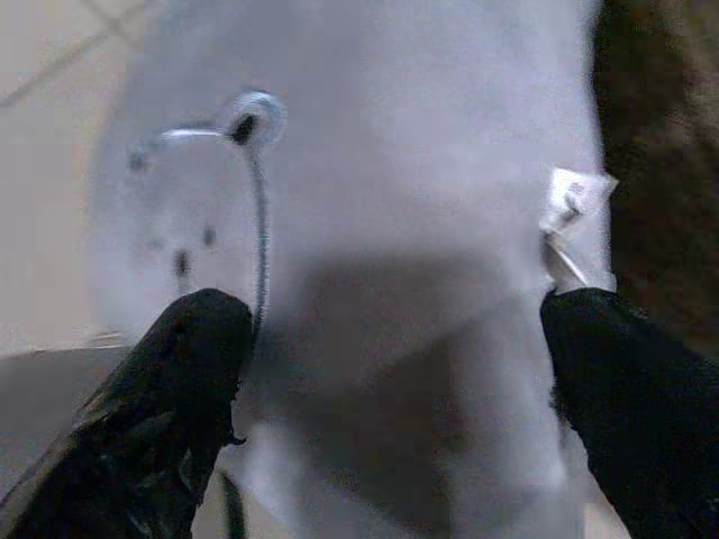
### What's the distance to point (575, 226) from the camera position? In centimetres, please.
about 9.7 centimetres

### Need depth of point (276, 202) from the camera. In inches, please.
about 3.9 inches

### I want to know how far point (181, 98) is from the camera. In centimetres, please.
about 11.6 centimetres

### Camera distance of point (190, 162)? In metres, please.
about 0.111 metres

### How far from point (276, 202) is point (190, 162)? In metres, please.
about 0.029 metres

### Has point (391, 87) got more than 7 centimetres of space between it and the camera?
yes

